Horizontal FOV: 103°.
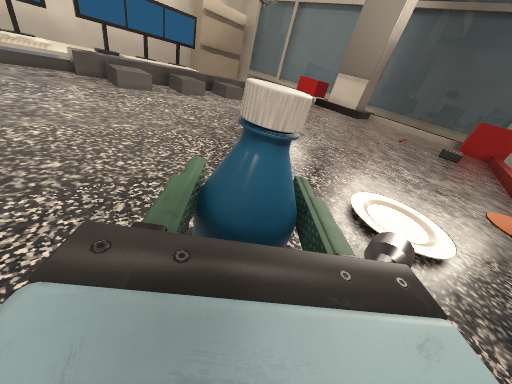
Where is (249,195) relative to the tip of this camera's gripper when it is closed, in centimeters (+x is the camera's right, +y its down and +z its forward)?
(0.2, 1.2, -5.3)

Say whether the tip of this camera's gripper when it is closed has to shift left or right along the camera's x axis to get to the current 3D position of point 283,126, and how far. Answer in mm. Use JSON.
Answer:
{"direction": "right", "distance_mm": 17}

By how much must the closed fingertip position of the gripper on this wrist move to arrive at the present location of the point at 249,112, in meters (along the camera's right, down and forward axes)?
(0.002, -0.025, -0.062)

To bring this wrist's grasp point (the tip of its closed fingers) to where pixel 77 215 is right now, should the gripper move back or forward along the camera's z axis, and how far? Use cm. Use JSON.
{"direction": "forward", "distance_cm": 7.8}

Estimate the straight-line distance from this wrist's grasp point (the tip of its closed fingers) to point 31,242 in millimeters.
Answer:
218

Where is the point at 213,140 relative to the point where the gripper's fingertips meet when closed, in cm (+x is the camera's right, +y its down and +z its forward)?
(-10.5, -12.3, 37.6)

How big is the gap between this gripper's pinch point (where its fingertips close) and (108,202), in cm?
21.2

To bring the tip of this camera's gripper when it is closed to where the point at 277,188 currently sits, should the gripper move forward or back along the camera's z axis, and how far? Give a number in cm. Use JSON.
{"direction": "back", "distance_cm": 5.0}

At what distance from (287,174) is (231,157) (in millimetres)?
30

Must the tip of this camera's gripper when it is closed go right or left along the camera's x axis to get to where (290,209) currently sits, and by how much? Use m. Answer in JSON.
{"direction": "right", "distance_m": 0.024}

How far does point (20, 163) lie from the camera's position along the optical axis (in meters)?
0.28

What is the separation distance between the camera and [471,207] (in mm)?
562

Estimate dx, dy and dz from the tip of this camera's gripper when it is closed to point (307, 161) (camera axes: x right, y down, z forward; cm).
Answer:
(14.7, -7.4, 41.0)

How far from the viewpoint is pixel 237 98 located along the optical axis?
3.785 ft

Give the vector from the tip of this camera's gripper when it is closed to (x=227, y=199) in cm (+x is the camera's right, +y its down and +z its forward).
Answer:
(-0.9, 1.4, -5.0)

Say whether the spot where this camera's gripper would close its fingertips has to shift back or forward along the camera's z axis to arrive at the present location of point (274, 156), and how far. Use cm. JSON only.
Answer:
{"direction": "back", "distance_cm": 5.3}

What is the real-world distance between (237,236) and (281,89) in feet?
0.23

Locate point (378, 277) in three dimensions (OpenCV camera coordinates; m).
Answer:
(0.041, 0.028, 0.068)

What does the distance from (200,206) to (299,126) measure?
0.217ft

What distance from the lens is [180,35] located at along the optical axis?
7.564 feet
